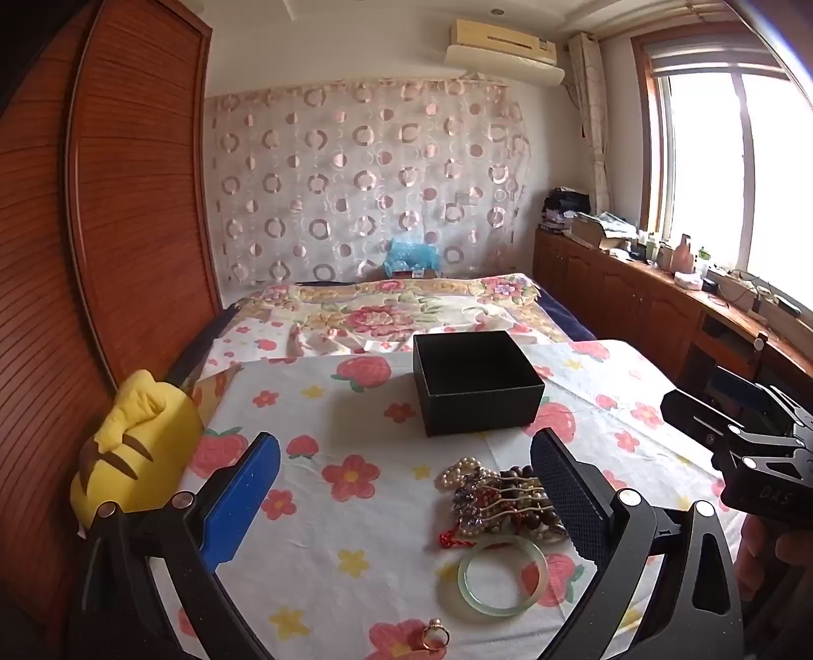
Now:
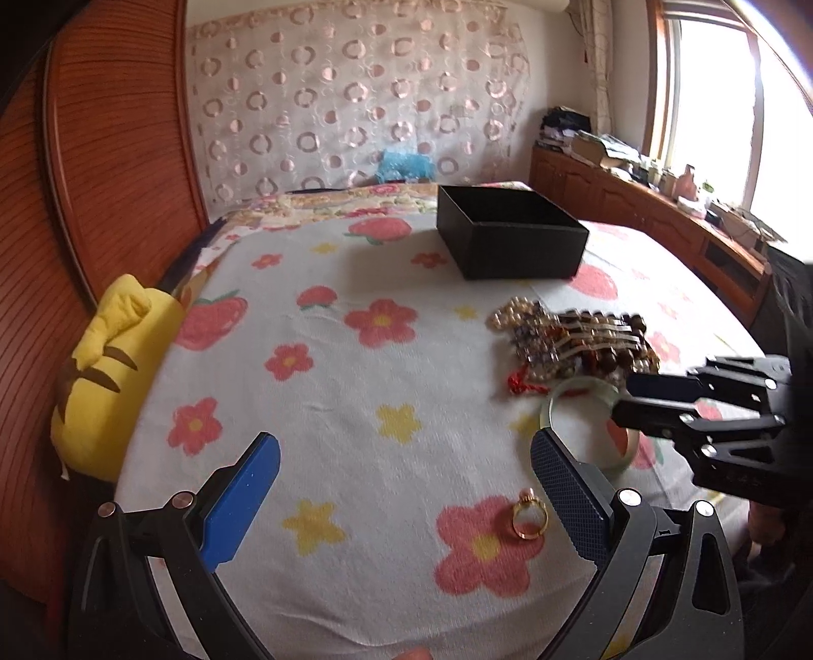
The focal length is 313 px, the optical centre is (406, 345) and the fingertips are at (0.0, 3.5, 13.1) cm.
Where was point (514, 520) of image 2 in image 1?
[424, 637]
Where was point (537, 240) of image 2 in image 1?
[491, 401]
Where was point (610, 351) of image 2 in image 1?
[533, 512]
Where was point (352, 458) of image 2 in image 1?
[318, 583]
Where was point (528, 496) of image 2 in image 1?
[435, 624]
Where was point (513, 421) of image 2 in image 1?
[438, 568]
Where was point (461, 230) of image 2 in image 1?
[425, 392]
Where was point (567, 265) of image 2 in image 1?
[523, 416]
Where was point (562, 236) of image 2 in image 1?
[516, 395]
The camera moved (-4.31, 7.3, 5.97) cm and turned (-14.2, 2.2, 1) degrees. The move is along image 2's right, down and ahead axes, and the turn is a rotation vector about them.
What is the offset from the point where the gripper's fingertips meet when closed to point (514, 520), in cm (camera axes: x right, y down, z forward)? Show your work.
Same point in image 1: (424, 637)
Lens distortion: too large to triangulate
Depth by eye ≈ 12.9 cm
Right of the camera ≈ 5.3 cm
Down from the camera ≈ 8.6 cm
From the fingertips = (right, down, depth) − fingertips = (5.3, 8.6, 12.9) − (0.0, 3.5, 13.1) = (5.3, 5.1, -0.2) cm
Would the fingertips close on that exact spot? no
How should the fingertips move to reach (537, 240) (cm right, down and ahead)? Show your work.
Same point in image 1: (491, 401)
Lens distortion: too large to triangulate
Depth by eye ≈ 25.2 cm
Right of the camera ≈ 11.8 cm
Down from the camera ≈ -9.4 cm
From the fingertips = (right, down, depth) − fingertips = (11.8, -9.4, 25.2) − (0.0, 3.5, 13.1) = (11.8, -12.9, 12.1) cm
Would the fingertips close on that exact spot? no
